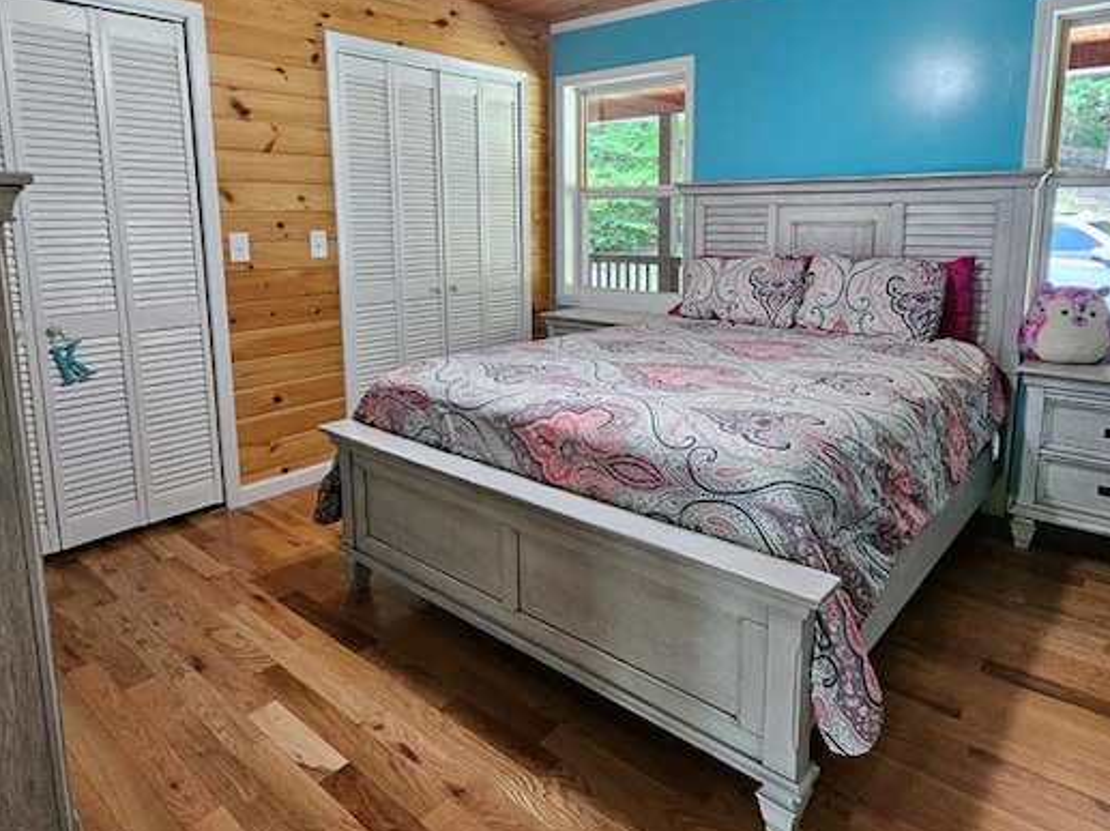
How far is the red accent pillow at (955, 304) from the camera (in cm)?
301.8
